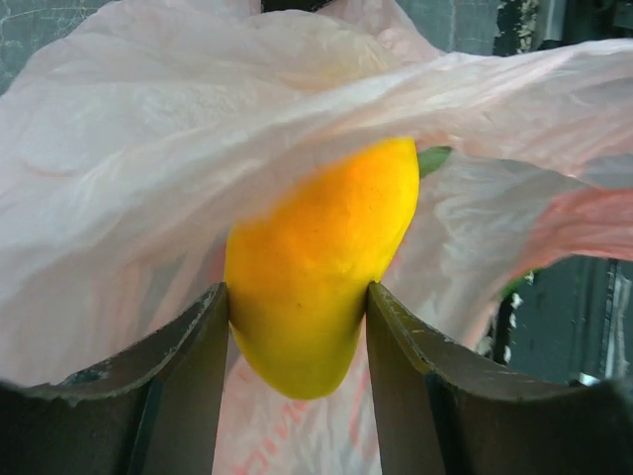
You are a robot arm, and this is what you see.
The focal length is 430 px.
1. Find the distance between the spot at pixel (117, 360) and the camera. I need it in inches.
3.2 in
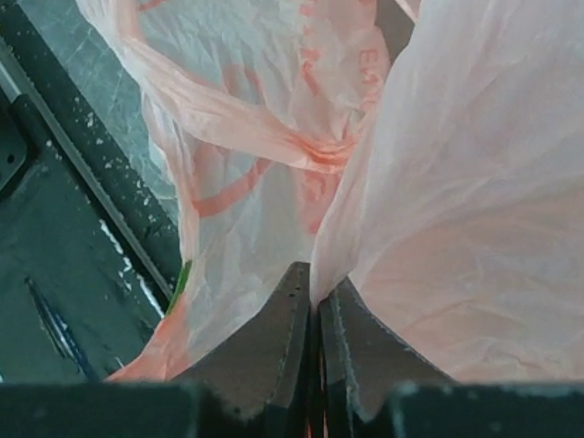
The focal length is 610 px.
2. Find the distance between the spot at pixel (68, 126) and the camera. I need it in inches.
15.6 in
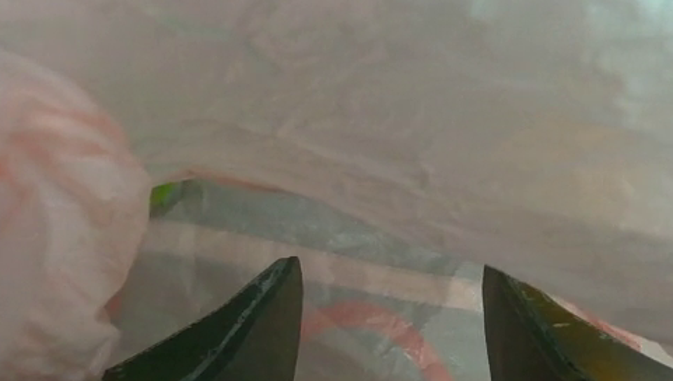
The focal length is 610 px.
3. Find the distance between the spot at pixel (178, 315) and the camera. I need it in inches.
7.8 in
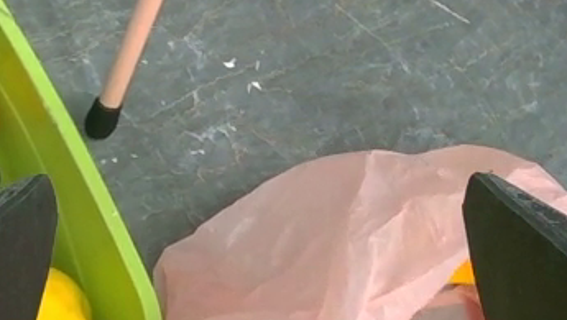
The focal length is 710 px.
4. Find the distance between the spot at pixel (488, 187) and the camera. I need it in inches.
5.3 in
